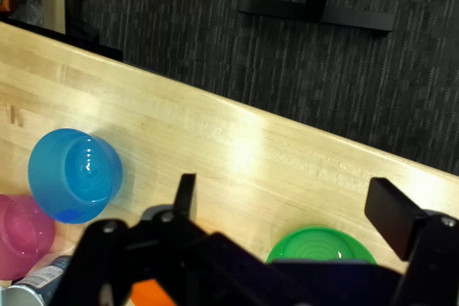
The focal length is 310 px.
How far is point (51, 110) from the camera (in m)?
0.433
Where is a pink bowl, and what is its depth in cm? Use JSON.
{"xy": [9, 238], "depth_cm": 45.8}
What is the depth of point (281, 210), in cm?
38.1
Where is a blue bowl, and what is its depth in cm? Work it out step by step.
Pixel: (76, 169)
Opposite edges: (41, 208), (102, 140)
Size in the image = √((102 − 41)² + (208 − 140)²) = 91 px
Actual size ≈ 12.1 cm
Depth = focal length × actual size ÷ size in the image = 310 × 12.1 ÷ 91 = 41.2 cm
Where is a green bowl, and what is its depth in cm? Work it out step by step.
Pixel: (321, 246)
Opposite edges: (275, 244), (363, 245)
Size in the image = √((363 − 275)² + (245 − 244)²) = 88 px
Actual size ≈ 9.7 cm
Depth = focal length × actual size ÷ size in the image = 310 × 9.7 ÷ 88 = 34.2 cm
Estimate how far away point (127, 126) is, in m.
0.411
